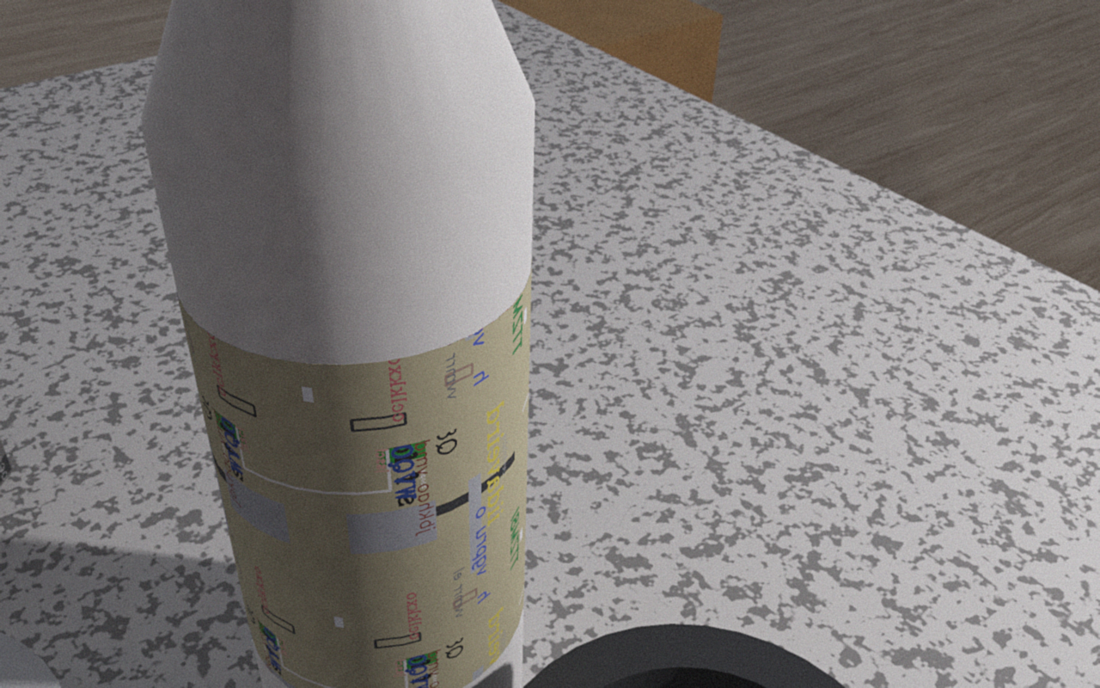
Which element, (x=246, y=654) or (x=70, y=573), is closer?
(x=246, y=654)

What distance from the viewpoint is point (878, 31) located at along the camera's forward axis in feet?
11.04

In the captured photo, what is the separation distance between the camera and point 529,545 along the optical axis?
36.5 centimetres

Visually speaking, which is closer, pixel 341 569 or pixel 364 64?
pixel 364 64

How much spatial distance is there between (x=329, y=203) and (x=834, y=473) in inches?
10.74

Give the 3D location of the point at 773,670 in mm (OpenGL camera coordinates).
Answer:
(57, -83, -269)

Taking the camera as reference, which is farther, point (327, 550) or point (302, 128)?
point (327, 550)

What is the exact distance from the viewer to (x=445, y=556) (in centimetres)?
23.9

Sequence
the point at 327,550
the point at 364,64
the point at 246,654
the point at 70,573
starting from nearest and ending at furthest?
the point at 364,64 < the point at 327,550 < the point at 246,654 < the point at 70,573

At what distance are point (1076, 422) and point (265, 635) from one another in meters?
0.33

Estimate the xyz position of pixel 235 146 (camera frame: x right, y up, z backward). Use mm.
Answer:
(-53, 33, -178)

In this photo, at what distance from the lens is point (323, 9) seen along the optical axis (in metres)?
0.17

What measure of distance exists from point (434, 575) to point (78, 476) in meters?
0.20

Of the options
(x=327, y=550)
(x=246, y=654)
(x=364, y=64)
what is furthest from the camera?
(x=246, y=654)

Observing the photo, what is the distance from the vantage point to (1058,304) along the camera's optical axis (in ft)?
1.63

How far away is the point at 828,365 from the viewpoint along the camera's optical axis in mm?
453

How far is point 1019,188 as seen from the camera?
2.52m

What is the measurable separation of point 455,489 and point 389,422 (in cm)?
2.7

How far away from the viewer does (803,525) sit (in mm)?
376

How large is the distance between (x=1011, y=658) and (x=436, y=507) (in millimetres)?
209

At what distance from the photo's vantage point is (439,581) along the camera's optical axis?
0.24 meters

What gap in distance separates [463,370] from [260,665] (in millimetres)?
122

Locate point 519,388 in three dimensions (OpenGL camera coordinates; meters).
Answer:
(-0.007, -0.010, -0.236)
